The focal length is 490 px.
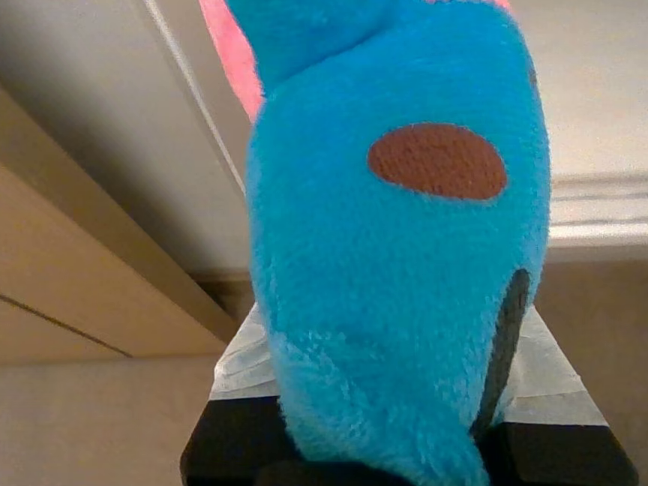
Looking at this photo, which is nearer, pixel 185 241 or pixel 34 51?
pixel 34 51

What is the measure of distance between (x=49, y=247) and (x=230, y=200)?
0.644ft

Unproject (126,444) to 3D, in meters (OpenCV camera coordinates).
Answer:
(-0.270, 0.276, 0.664)

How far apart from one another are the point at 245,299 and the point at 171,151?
1.080 ft

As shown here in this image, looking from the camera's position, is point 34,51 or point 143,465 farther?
point 143,465

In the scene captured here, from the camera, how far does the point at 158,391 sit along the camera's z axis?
0.69 meters

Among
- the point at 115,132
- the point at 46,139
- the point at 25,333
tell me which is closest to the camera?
the point at 46,139

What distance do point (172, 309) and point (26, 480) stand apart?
15.04 inches

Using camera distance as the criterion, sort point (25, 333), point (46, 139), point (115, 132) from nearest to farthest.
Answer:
point (46, 139) < point (115, 132) < point (25, 333)

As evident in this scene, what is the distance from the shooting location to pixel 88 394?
0.70 m

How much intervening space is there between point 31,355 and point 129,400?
14.5 centimetres

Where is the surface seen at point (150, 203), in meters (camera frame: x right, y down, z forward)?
(-0.186, -0.042, 0.530)

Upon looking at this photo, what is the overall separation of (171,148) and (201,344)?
0.29m

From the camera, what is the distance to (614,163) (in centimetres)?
69.0

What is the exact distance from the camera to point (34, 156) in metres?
0.31

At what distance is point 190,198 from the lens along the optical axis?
527 millimetres

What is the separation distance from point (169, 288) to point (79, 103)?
18.6 cm

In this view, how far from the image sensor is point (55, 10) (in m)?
0.32

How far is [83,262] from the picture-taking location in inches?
15.92

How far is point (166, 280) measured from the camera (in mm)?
485

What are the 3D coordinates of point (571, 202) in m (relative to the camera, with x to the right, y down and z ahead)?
(0.351, -0.057, 0.680)

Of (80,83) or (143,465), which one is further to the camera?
(143,465)

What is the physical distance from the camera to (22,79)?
1.204ft
